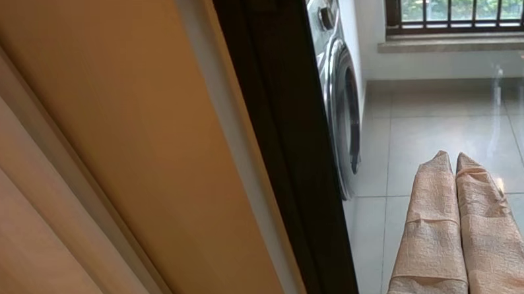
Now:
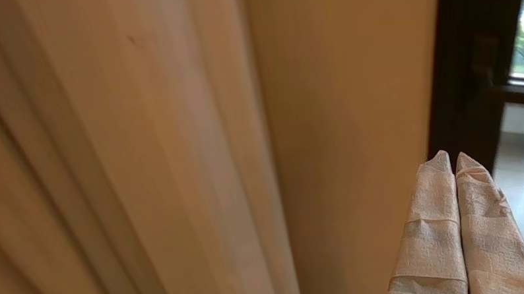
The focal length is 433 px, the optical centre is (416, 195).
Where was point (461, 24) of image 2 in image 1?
out of view
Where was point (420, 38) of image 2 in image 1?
out of view
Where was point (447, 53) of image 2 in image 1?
out of view
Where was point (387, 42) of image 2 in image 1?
out of view
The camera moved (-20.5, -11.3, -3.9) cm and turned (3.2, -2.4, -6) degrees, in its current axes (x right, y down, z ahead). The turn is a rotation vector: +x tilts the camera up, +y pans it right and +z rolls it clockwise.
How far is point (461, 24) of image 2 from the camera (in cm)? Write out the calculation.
In image 1: out of view, so can't triangulate
Depth ≈ 52.9 cm
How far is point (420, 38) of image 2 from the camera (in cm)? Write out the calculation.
In image 1: out of view, so can't triangulate
Depth ≈ 47.0 cm
